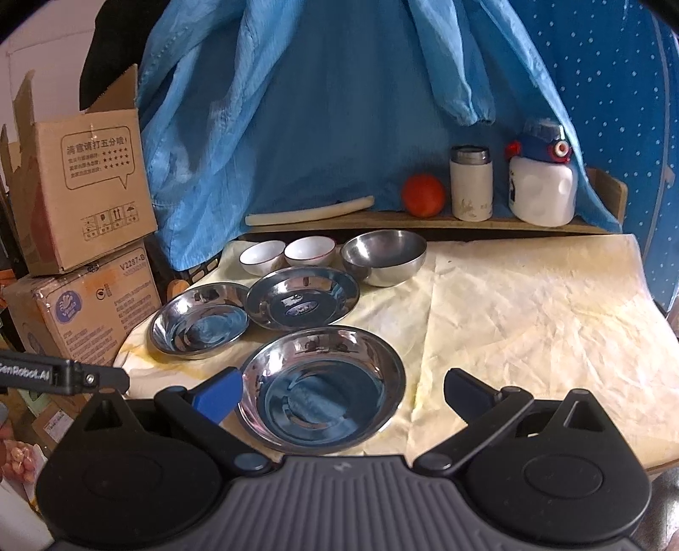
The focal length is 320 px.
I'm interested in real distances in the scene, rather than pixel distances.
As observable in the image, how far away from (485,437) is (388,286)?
15.21 inches

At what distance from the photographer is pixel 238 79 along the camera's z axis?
322 millimetres

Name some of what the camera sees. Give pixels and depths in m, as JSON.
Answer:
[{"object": "steel bowl", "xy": [384, 254], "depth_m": 0.497}, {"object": "white flask", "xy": [471, 182], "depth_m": 0.420}, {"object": "cream cloth", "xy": [531, 305], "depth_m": 0.372}, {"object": "orange ball", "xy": [423, 196], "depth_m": 0.464}, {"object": "white bottle", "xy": [543, 187], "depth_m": 0.369}]

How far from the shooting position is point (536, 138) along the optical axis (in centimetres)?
35.1

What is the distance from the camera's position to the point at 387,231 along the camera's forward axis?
50.3cm

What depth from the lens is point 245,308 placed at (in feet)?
1.343

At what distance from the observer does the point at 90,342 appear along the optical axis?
1.077 ft

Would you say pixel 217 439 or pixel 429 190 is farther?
pixel 429 190

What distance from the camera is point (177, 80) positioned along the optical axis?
1.034 ft

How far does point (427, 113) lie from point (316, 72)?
7.62 inches

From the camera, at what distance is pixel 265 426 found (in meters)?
0.258

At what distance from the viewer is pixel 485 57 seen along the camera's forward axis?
1.129 ft

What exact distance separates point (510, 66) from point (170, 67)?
0.499 meters

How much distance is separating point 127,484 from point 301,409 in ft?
0.813

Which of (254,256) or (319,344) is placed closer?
(319,344)

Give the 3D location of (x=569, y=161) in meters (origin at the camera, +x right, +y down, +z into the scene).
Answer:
(0.328, -0.194, 0.340)

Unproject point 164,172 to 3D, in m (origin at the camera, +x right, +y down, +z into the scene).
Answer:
(-0.270, -0.184, 0.392)

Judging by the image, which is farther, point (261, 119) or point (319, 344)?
point (261, 119)
